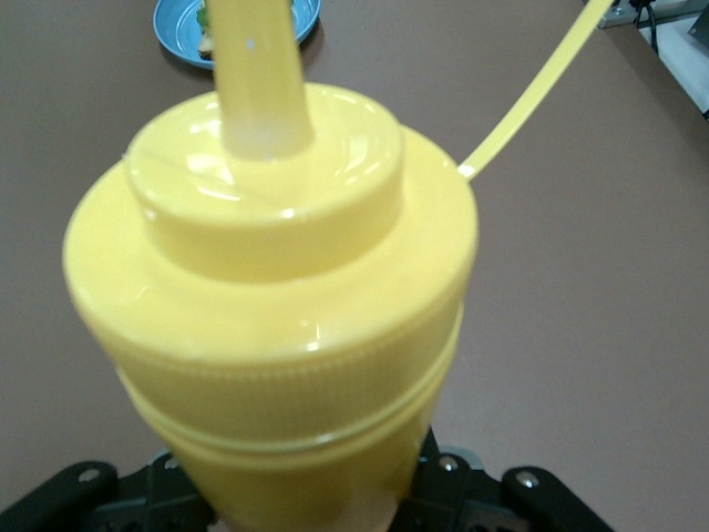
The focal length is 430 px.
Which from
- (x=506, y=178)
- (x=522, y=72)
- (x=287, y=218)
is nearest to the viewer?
(x=287, y=218)

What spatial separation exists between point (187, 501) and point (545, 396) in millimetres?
290

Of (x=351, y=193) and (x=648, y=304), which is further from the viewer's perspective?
(x=648, y=304)

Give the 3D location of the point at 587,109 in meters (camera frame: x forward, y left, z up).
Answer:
(0.439, -0.238, 0.164)

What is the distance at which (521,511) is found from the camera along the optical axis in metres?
0.098

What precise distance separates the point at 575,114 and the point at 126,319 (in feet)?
1.569

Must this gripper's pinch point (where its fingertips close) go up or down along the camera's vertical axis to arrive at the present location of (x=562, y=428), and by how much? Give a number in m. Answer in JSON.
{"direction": "down", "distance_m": 0.057}

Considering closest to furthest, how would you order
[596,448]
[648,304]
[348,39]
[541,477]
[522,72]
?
1. [541,477]
2. [596,448]
3. [648,304]
4. [522,72]
5. [348,39]

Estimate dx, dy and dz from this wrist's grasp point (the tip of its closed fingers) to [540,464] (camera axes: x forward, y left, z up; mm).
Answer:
(136, -140, -79)

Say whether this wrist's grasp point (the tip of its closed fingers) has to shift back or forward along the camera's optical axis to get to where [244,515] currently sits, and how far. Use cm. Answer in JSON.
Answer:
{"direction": "back", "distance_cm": 6.2}

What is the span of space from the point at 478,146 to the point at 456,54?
5.27 inches

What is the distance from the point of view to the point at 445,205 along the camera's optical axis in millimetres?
88

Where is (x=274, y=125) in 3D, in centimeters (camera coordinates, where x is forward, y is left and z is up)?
(7.9, 1.5, 2.6)

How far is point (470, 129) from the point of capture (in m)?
0.435

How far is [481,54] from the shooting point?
0.480 metres

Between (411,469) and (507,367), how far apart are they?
24.3 centimetres

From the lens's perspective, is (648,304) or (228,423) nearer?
(228,423)

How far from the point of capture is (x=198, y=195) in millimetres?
75

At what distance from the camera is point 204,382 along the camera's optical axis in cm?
7.2

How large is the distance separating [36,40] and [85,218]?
62.4 centimetres

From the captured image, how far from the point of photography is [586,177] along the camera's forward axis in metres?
0.402

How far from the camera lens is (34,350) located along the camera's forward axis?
35.8 cm

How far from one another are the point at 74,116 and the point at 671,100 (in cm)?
63.9

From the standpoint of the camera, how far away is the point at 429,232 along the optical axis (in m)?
0.085

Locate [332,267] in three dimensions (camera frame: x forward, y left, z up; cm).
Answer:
(7.9, 0.4, 0.0)

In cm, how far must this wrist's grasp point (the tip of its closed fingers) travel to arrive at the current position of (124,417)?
24.5

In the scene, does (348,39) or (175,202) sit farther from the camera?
(348,39)
